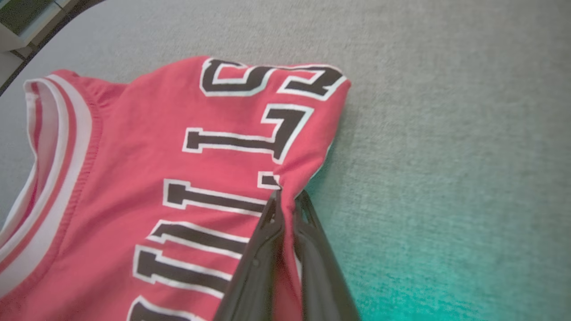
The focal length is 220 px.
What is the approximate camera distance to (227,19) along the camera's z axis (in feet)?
0.56

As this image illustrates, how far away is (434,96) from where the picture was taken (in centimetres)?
9.9

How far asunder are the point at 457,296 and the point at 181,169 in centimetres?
12.1

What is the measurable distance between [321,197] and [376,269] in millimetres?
35

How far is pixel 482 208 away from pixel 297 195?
0.07m

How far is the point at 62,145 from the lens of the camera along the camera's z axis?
4.46 inches

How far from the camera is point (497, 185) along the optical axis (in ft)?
0.26

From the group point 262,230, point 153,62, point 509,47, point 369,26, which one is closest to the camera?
point 262,230

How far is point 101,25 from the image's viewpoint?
0.885 feet

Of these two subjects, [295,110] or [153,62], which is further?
[153,62]

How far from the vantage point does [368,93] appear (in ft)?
0.36

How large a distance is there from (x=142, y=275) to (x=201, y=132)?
0.07 meters

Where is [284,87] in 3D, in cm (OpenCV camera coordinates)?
(0.0, -3.9, 9.4)

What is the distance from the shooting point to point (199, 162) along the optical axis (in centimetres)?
10.4

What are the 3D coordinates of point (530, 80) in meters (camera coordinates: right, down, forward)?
(0.106, -0.043, 0.089)

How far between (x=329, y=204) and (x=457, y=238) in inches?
1.88

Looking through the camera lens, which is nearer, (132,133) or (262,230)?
(262,230)

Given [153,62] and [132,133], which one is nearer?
[132,133]

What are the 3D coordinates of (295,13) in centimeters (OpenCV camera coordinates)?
(0.7, -11.4, 15.0)

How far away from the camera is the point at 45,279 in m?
0.10

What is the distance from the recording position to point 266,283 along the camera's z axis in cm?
6.1

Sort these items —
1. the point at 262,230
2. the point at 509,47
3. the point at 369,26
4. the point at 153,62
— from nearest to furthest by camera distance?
1. the point at 262,230
2. the point at 509,47
3. the point at 369,26
4. the point at 153,62

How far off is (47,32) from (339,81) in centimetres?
219.9
